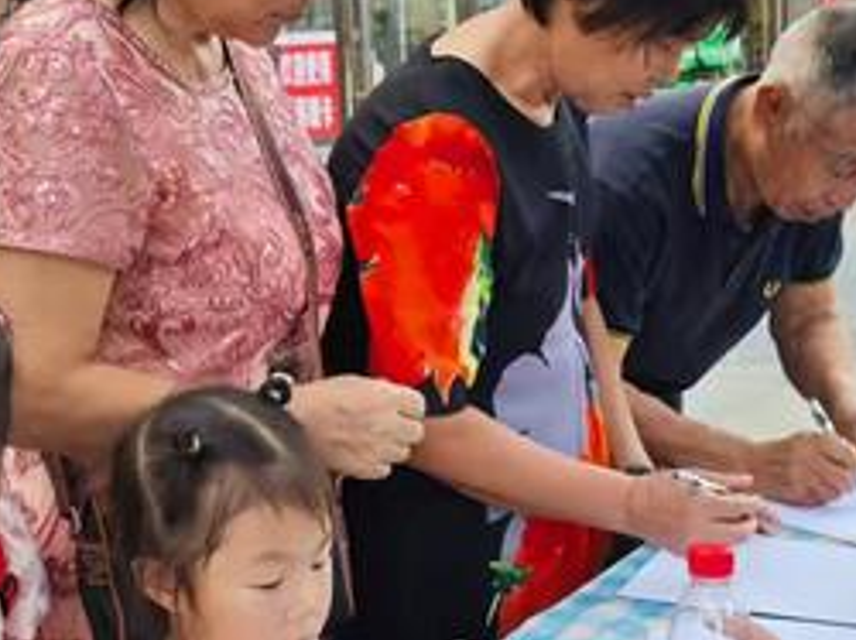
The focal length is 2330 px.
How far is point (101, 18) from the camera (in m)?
1.854
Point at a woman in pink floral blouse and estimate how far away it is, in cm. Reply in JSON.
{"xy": [169, 135], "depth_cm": 185.1}
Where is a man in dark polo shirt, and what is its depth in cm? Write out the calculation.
Location: (758, 244)
Endpoints: (731, 470), (792, 25)
Apparent size = sqrt((792 - 731)^2 + (470 - 25)^2) = 449 px
Real size ≈ 46.6 cm
Depth = focal length * real size / apparent size = 2330 * 46.6 / 449 = 241.8 cm
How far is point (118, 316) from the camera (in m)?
1.855
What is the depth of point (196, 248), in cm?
185.5
